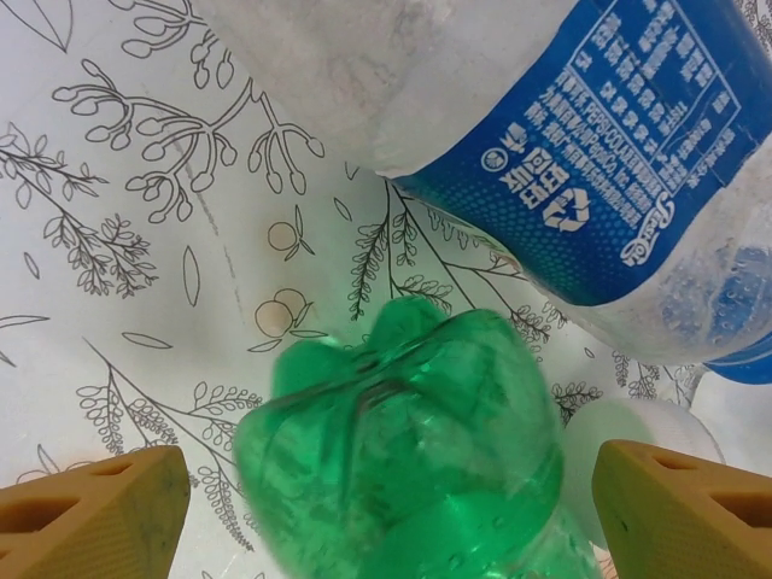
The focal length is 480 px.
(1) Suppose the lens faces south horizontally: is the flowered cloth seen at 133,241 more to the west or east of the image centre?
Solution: East
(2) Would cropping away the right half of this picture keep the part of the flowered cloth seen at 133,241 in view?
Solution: Yes
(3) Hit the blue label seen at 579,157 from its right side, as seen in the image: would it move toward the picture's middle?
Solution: Yes
